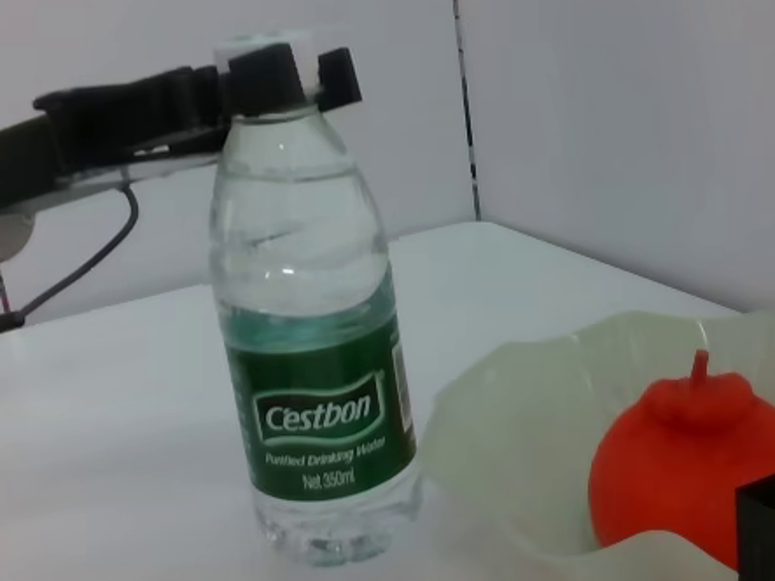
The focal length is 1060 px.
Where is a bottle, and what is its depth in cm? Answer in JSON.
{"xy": [305, 293], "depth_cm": 36.5}
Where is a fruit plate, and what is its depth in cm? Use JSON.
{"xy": [515, 431], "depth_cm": 47.9}
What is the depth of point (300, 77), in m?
0.357
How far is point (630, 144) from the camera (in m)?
0.761
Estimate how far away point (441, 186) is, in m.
0.960
